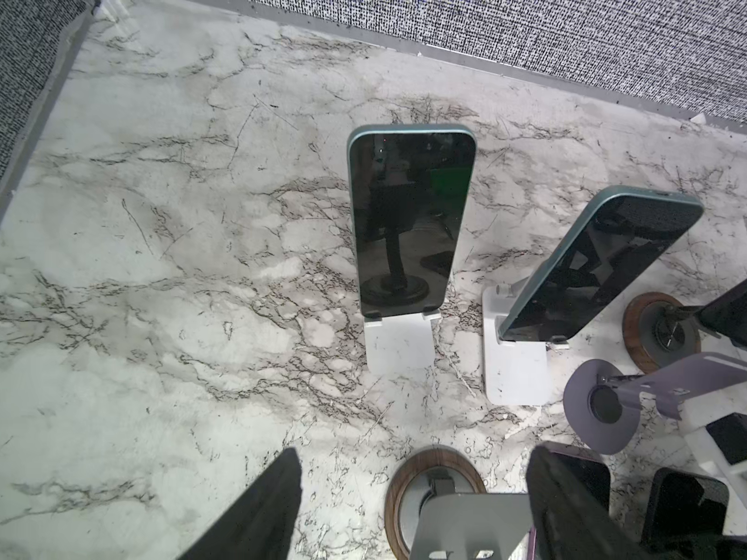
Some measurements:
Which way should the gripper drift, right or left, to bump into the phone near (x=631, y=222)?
right
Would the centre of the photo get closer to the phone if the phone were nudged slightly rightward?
no
